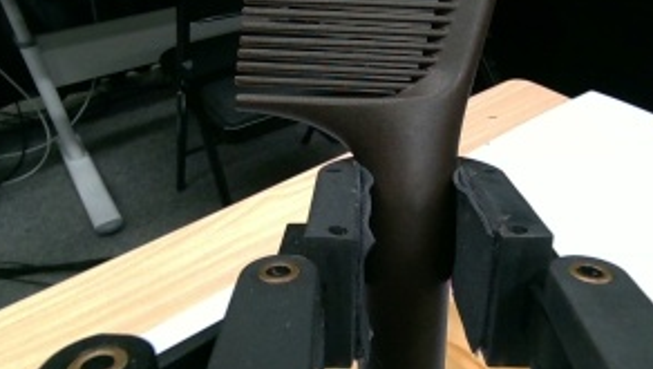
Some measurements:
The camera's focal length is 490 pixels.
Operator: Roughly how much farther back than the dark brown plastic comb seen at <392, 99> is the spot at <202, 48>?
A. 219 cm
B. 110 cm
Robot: B. 110 cm
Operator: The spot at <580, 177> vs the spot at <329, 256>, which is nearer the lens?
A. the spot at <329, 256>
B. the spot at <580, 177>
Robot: A. the spot at <329, 256>
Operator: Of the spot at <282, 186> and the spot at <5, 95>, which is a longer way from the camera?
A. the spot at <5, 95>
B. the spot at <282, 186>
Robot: A. the spot at <5, 95>
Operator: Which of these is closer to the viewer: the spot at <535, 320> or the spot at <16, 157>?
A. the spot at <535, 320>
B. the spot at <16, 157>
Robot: A. the spot at <535, 320>
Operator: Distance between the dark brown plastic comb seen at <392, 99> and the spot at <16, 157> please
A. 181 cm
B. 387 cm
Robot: A. 181 cm
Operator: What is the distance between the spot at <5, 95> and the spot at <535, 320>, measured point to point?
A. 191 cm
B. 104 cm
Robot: A. 191 cm
